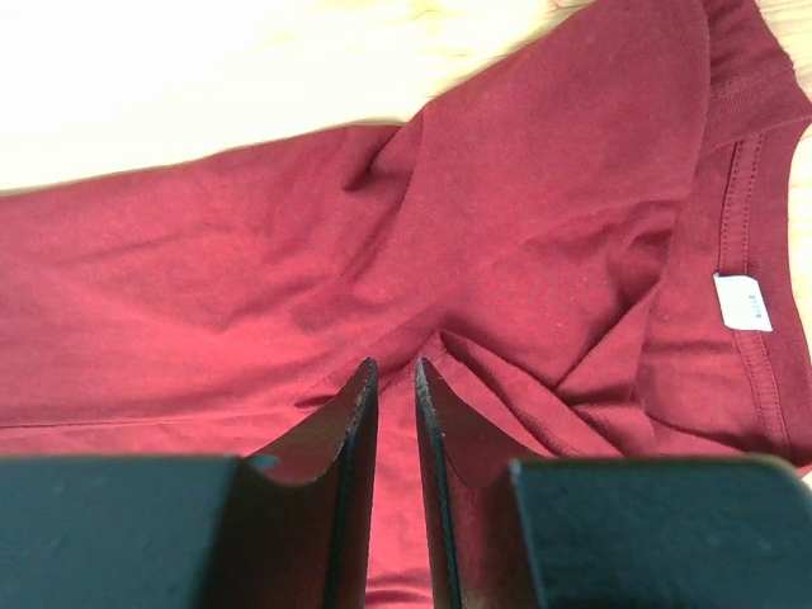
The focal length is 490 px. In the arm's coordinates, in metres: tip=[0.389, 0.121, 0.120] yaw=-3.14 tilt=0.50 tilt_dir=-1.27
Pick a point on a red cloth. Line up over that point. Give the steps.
Red cloth: pixel (530, 235)
Going straight down, the gripper lands at: (427, 278)
Error right in the picture ≈ 0.045 m
Error up in the picture ≈ 0.022 m
Picture right, in the arm's axes = (cos(yaw), sin(yaw)) = (cos(-3.14), sin(-3.14)) = (-1.000, -0.002)
Picture up, in the arm's axes = (-sin(yaw), cos(yaw)) = (0.002, -1.000)
Move = error right · picture right + error up · picture up = 0.045 · (-1.000, -0.002) + 0.022 · (0.002, -1.000) = (-0.045, -0.022) m
Goal = tip + move = (0.389, 0.121) + (-0.045, -0.022) = (0.344, 0.099) m
Length of the move = √((-0.045)² + (-0.022)²) = 0.050 m
Already lined up (within 0.02 m)? 0.050 ≥ 0.02, so no
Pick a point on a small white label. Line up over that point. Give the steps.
Small white label: pixel (740, 292)
Going straight down, the gripper lands at: (427, 278)
Error right in the picture ≈ 0.137 m
Error up in the picture ≈ -0.001 m
Picture right, in the arm's axes = (cos(yaw), sin(yaw)) = (cos(-3.14), sin(-3.14)) = (-1.000, -0.002)
Picture up, in the arm's axes = (-sin(yaw), cos(yaw)) = (0.002, -1.000)
Move = error right · picture right + error up · picture up = 0.137 · (-1.000, -0.002) + (-0.001) · (0.002, -1.000) = (-0.137, 0.001) m
Goal = tip + move = (0.389, 0.121) + (-0.137, 0.001) = (0.252, 0.122) m
Length of the move = √((-0.137)² + 0.001²) = 0.137 m
Already lined up (within 0.02 m)? 0.137 ≥ 0.02, so no
